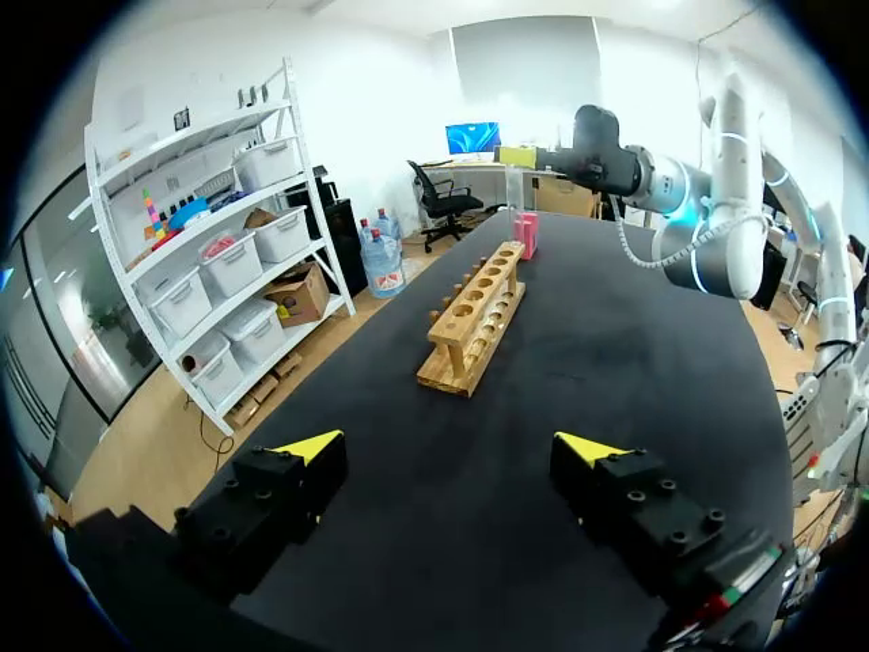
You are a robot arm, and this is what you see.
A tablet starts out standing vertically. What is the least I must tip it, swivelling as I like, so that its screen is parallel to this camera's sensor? 37 degrees.
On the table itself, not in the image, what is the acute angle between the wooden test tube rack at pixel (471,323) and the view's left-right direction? 61 degrees.
